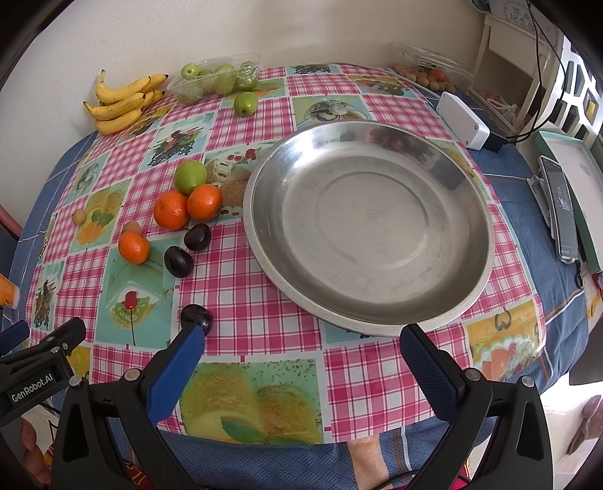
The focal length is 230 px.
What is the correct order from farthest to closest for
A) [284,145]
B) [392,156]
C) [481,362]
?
[392,156] > [284,145] > [481,362]

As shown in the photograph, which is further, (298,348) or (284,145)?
(284,145)

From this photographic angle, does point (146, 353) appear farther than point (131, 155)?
No

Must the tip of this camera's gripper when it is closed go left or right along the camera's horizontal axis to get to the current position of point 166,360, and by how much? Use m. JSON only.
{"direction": "left", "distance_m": 0.052}

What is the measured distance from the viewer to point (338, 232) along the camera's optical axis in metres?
0.205

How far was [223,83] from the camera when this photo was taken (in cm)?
31.9

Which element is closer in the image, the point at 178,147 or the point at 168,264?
the point at 168,264

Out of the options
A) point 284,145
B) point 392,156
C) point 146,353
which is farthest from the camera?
point 392,156

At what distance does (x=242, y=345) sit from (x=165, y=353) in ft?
0.321

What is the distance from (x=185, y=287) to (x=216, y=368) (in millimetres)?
78

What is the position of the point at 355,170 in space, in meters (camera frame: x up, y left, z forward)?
(0.098, -0.061, 0.236)

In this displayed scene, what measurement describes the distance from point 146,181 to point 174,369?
11.54 inches

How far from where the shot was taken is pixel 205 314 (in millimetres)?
163

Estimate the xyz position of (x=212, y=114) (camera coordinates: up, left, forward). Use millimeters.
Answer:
(244, 148, 314)

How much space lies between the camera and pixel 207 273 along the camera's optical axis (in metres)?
0.195

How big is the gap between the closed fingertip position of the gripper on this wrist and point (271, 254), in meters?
0.063

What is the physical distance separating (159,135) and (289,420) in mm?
447

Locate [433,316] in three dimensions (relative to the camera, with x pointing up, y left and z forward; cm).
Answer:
(-4.0, -9.3, 13.8)

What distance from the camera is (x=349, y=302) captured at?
0.174 meters

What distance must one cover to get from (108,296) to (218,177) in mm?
189

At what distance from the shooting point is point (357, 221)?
209mm

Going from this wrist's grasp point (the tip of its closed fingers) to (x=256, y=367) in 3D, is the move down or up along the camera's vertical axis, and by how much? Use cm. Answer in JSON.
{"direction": "down", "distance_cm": 4.5}

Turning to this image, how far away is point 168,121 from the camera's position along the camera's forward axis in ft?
1.064

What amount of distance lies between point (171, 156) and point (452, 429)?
0.381 meters

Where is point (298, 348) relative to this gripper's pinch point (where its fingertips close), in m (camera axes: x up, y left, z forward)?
(-0.030, 0.003, 0.035)

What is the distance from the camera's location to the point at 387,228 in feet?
0.670

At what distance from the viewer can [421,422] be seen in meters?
0.130
